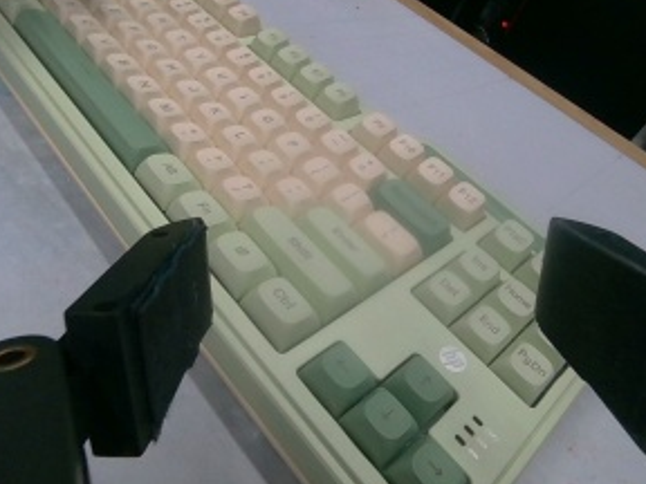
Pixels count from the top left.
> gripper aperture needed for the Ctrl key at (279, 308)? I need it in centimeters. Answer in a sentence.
The span of the Ctrl key at (279, 308) from edge to edge is 1.7cm.
